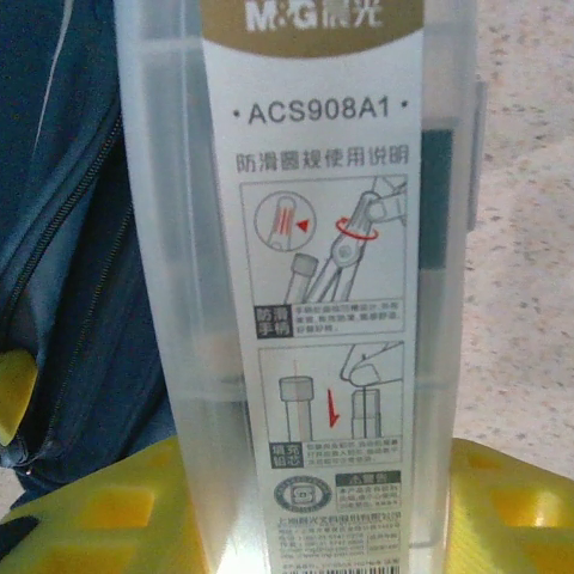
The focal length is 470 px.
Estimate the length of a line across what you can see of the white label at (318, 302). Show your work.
Physical size ~ 2.4 cm
Edges: (236, 302), (415, 302)
Apparent size = 415 - 236 = 179 px
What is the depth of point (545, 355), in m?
0.181
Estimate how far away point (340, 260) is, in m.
0.061
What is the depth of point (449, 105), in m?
0.056
